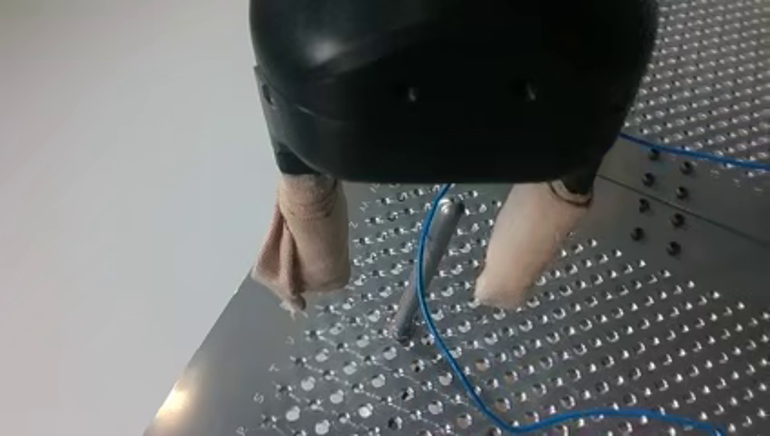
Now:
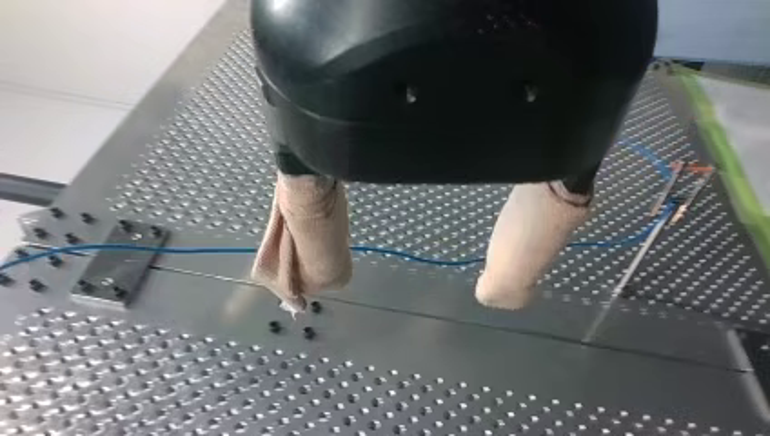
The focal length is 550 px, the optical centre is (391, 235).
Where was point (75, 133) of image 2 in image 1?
out of view
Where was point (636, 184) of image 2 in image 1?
out of view
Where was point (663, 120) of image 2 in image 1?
out of view
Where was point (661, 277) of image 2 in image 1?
out of view
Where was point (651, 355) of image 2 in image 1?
out of view
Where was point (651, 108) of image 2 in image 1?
out of view
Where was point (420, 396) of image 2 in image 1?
out of view
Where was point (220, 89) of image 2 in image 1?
out of view
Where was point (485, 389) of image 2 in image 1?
out of view
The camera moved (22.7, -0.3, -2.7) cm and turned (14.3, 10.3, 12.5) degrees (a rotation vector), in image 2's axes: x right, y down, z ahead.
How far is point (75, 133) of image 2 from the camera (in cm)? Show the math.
In image 1: out of view, so can't triangulate
Depth ~ 167.4 cm
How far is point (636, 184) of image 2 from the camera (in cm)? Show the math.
In image 1: out of view, so can't triangulate
Depth ~ 73.5 cm
